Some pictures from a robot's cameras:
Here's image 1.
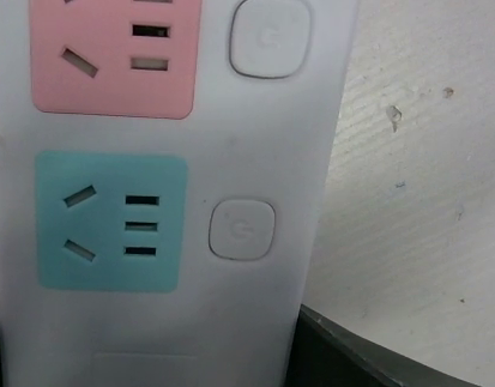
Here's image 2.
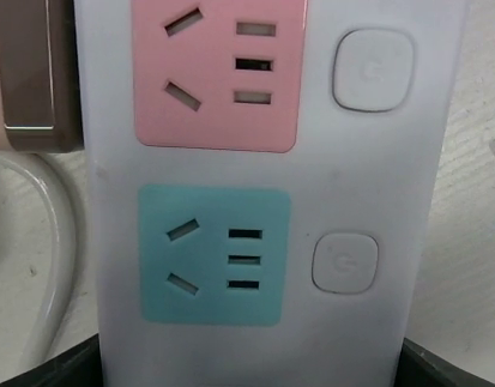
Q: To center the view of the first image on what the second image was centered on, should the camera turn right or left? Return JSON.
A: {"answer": "left"}
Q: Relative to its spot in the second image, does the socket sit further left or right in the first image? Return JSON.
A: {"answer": "left"}
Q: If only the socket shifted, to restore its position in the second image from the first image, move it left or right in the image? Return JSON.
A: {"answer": "right"}
